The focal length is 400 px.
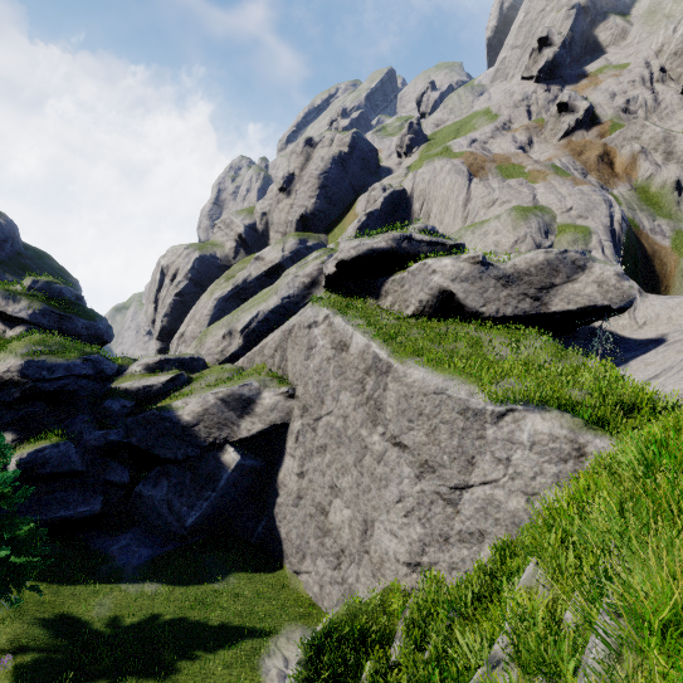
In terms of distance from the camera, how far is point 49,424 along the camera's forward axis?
22.4m

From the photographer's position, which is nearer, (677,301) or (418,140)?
(677,301)

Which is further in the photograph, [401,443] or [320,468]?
[320,468]

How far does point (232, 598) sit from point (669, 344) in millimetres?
31372

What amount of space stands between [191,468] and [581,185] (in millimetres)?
47299

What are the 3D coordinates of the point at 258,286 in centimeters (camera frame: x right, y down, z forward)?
(-1256, -819, 5986)

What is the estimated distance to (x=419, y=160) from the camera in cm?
5677

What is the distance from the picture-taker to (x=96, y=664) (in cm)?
1707

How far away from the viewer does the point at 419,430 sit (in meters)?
18.3

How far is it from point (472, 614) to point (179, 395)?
23.5 meters

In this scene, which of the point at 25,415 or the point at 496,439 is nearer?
the point at 496,439

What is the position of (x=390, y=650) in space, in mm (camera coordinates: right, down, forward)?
(1608, 10323, 13157)

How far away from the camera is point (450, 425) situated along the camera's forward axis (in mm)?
17076

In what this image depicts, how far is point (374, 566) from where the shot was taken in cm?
1987

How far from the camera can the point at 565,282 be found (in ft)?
86.5

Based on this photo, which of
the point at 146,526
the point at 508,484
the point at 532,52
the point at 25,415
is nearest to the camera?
the point at 508,484

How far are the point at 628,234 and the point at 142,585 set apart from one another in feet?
164

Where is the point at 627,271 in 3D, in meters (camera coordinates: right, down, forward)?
(27.01, -6.61, 40.38)

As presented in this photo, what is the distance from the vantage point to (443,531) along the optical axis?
668 inches

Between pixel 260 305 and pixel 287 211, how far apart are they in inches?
1292

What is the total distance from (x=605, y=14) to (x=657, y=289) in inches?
2714

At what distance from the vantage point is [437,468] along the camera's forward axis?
17380 millimetres

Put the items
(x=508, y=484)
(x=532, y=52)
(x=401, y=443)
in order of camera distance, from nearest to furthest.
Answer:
(x=508, y=484) → (x=401, y=443) → (x=532, y=52)
